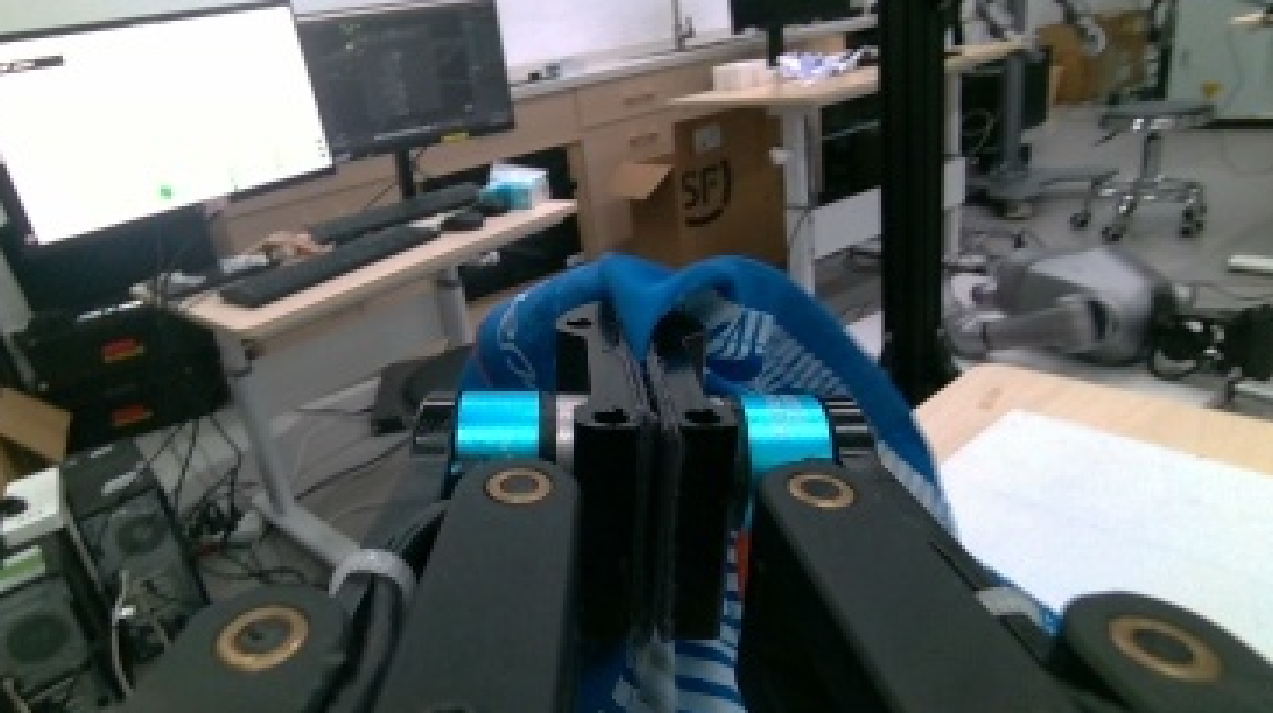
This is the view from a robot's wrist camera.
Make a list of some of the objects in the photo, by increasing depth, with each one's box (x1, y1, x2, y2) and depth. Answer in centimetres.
1. black keyboard: [220, 224, 437, 308]; 133.3 cm
2. black computer tower: [59, 440, 210, 664]; 137.5 cm
3. tissue box: [483, 161, 549, 210]; 167.0 cm
4. black keyboard: [308, 182, 479, 245]; 180.0 cm
5. cardboard box: [609, 108, 787, 266]; 256.3 cm
6. black stool: [1070, 101, 1214, 241]; 256.9 cm
7. cardboard box: [1039, 10, 1151, 105]; 468.5 cm

